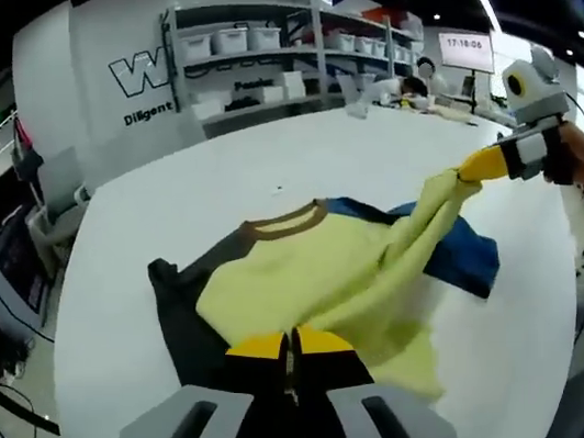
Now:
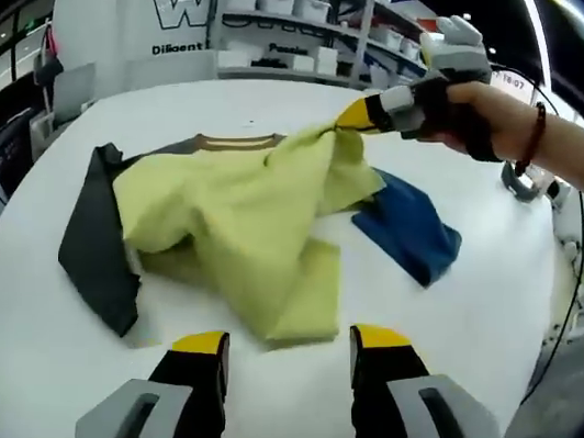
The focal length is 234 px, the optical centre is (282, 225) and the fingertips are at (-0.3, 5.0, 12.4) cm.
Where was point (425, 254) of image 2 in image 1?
[481, 271]
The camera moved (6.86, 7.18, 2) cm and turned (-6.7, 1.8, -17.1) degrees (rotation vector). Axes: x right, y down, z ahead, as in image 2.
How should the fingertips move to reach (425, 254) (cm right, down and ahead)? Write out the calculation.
Same point in image 1: (481, 271)
Lens distortion: too large to triangulate
Depth by eye ~ 20.0 cm
Right of the camera ~ 14.2 cm
Down from the camera ~ 2.8 cm
Offset = (right, down, depth) - fingertips = (14.2, 2.8, 20.0) - (-0.3, 5.0, 12.4) = (14.5, -2.2, 7.6) cm
Between the fingers? no
